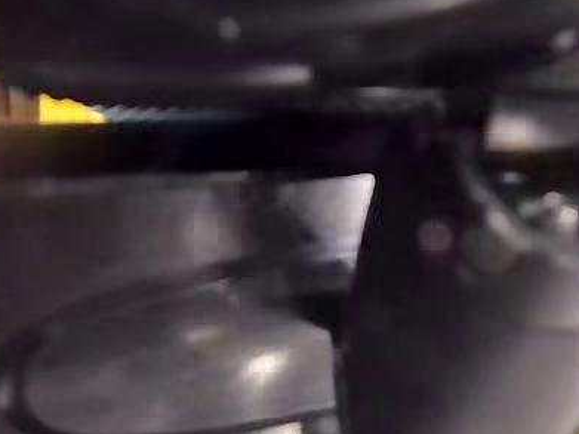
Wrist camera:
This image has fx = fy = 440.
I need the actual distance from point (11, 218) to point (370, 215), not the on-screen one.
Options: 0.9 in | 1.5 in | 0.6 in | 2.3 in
2.3 in

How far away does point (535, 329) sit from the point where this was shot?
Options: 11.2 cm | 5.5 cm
5.5 cm

